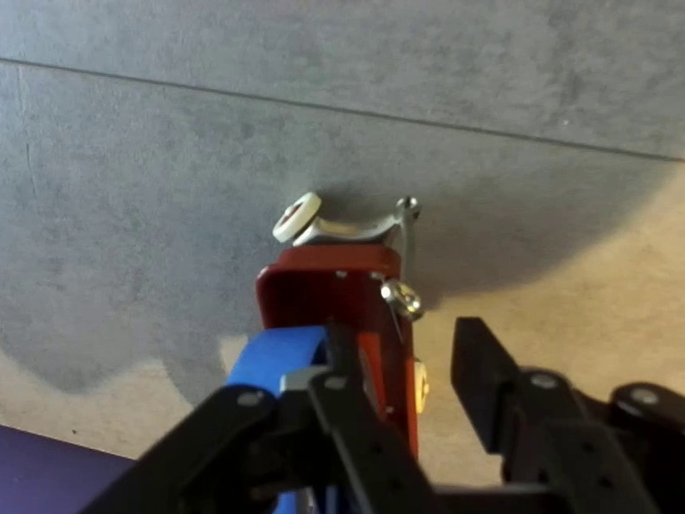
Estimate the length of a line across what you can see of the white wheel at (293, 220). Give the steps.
True size ≈ 2.1 cm
Edges: (276, 238), (318, 196)
Apparent size = √((318 - 276)² + (238 - 196)²) = 59 px
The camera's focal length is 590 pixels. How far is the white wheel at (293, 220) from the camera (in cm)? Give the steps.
Distance from the camera = focal length × true size / apparent size = 590 × 2.1 / 59 = 21.0 cm
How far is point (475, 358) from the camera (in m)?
0.15
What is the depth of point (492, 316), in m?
0.23
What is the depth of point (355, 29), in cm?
17.8
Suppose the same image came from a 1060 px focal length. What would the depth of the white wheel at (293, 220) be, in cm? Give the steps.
Distance from the camera = focal length × true size / apparent size = 1060 × 2.1 / 59 = 37.7 cm
